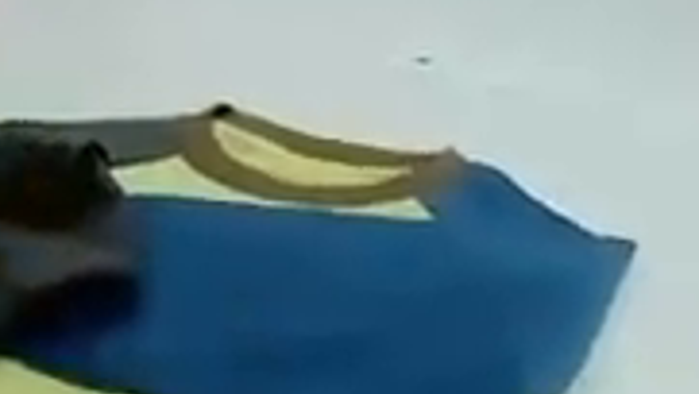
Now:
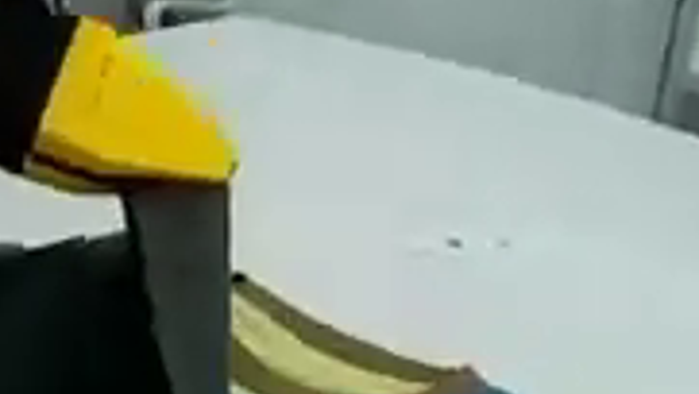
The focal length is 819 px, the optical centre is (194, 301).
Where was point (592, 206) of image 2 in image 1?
[551, 16]
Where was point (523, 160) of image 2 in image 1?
out of view
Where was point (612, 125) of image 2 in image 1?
out of view
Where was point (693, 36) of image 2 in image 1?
out of view
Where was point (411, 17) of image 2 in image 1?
out of view
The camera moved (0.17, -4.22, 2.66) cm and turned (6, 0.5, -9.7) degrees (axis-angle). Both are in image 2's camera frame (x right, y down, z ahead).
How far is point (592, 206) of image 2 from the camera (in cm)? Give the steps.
Match in image 1: (551, 16)
Lens distortion: too large to triangulate
Depth: about 57.2 cm
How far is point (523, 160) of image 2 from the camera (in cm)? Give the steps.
Match in image 1: out of view, so can't triangulate
Depth: about 64.6 cm
